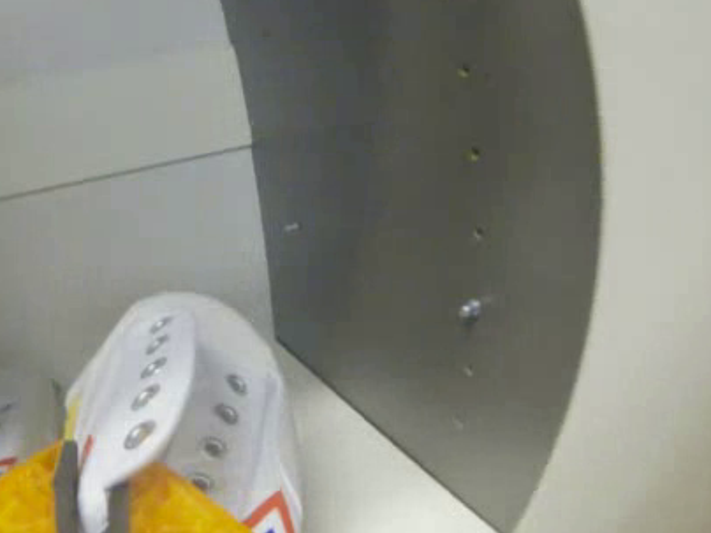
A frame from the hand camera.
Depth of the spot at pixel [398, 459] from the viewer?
274 mm.

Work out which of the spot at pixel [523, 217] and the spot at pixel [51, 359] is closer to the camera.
The spot at pixel [523, 217].

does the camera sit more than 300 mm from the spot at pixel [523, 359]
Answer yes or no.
No.

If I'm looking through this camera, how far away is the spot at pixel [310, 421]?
311 mm.

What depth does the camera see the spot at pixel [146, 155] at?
329 mm.

